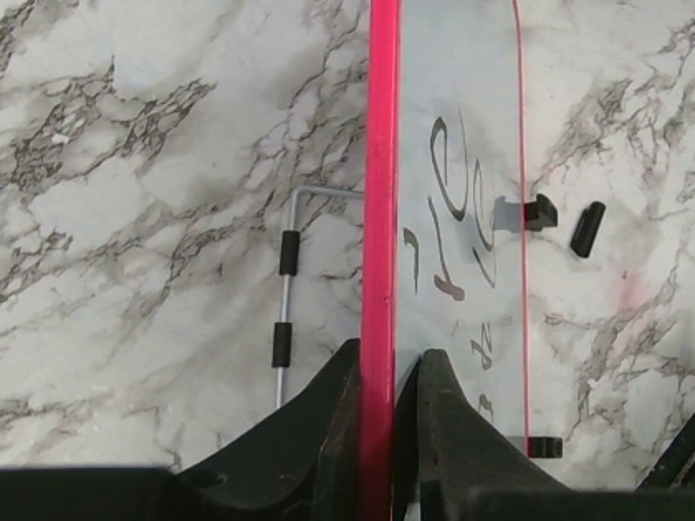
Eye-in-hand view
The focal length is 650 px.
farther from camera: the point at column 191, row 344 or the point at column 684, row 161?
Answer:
The point at column 684, row 161 lies farther out.
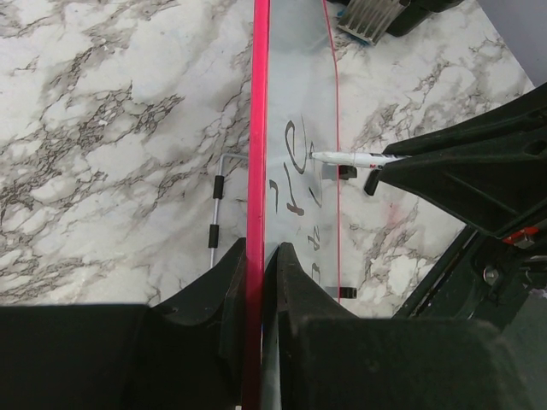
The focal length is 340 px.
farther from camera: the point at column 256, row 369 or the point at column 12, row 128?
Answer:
The point at column 12, row 128 lies farther out.
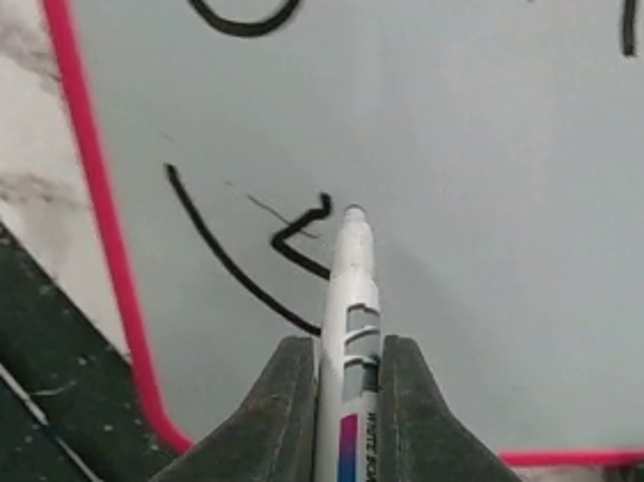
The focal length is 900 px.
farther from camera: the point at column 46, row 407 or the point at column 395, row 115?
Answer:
The point at column 46, row 407 lies farther out.
